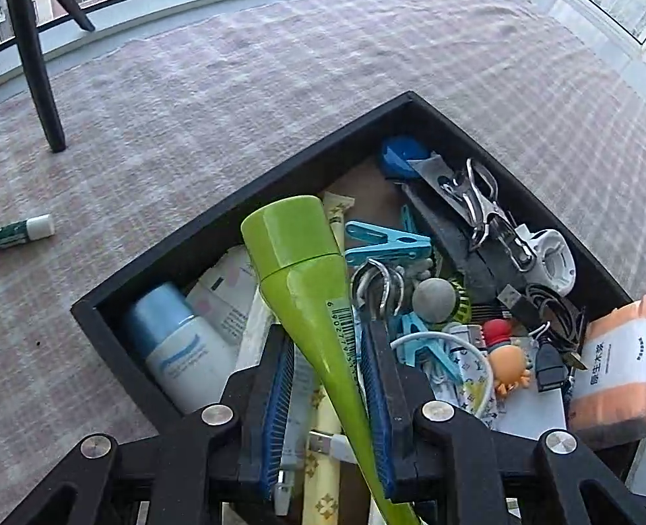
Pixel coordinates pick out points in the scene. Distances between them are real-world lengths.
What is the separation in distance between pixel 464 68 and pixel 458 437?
1.705 feet

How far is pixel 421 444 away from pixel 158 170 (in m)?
0.283

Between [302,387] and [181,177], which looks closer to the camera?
[302,387]

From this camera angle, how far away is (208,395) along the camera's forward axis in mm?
201

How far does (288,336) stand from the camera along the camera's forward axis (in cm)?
11.1

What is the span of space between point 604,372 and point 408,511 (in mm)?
241

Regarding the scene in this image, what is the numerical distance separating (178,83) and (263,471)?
14.24 inches

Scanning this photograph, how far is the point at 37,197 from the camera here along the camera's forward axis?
0.835 feet

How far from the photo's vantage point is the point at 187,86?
33.9 centimetres

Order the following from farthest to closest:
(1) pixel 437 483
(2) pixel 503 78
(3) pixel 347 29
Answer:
(2) pixel 503 78, (3) pixel 347 29, (1) pixel 437 483

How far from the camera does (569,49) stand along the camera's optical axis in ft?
2.135

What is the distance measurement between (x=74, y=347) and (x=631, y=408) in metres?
0.367

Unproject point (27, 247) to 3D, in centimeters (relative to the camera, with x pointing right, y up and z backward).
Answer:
(-21.3, 0.6, -23.6)

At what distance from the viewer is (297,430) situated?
7.75 inches

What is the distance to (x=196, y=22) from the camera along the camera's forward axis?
1.277 feet

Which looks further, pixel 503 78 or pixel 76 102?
pixel 503 78

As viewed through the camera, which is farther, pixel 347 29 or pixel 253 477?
pixel 347 29

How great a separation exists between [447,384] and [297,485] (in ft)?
0.313

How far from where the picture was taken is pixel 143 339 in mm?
209

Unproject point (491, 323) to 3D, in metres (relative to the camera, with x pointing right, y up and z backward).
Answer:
(0.101, -0.038, -0.228)

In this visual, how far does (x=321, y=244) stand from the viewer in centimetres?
11.1

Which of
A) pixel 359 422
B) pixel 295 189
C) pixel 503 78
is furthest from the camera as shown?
pixel 503 78

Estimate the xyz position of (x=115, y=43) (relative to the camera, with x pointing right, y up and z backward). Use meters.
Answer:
(-0.224, 0.229, -0.346)
